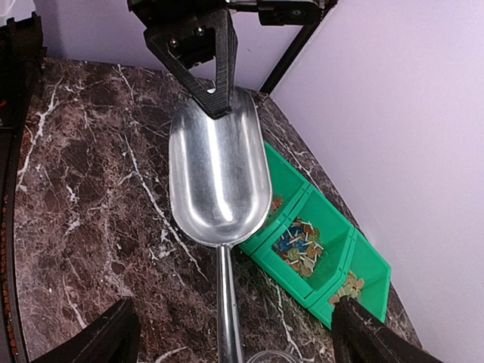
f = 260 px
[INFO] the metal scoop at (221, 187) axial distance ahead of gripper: 0.08 m.
